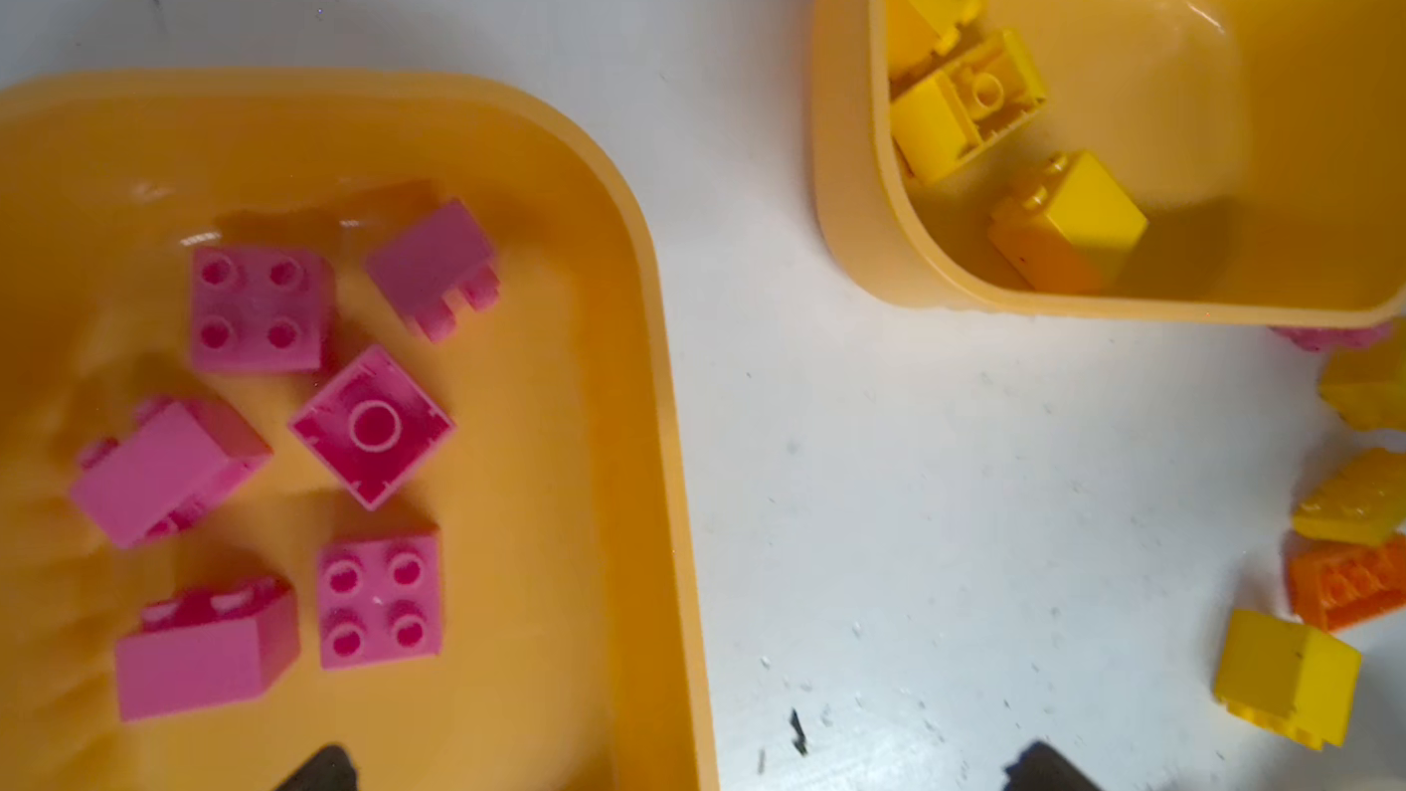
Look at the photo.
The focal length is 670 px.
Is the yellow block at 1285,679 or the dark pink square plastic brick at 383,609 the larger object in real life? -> The yellow block
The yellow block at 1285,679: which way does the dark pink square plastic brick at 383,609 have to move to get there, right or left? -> Right
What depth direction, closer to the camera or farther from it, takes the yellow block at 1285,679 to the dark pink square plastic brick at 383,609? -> Closer
